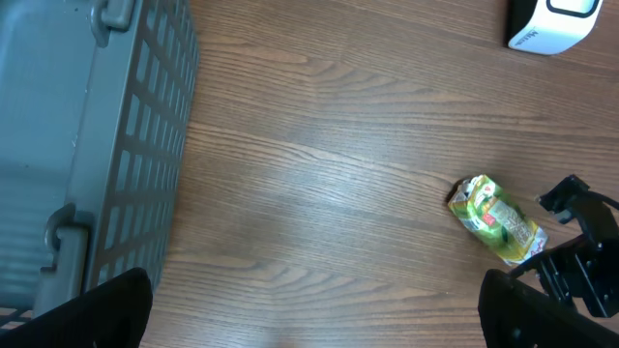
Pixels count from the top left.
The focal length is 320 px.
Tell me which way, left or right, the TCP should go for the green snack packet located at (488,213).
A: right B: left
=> A
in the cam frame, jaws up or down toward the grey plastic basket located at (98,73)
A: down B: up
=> B
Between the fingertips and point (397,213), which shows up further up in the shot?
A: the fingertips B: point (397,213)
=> B
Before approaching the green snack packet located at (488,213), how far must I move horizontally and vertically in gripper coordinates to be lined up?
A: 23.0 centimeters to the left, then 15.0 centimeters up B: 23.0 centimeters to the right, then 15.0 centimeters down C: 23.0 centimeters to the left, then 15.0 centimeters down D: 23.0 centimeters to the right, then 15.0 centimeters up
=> B
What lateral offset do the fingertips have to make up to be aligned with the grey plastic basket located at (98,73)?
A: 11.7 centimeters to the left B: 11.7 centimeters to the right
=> A
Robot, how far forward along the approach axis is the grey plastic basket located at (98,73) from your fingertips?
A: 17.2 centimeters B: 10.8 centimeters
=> B
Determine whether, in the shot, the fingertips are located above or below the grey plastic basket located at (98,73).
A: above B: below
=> B
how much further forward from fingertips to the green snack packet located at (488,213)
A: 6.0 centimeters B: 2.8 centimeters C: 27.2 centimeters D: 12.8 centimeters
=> C
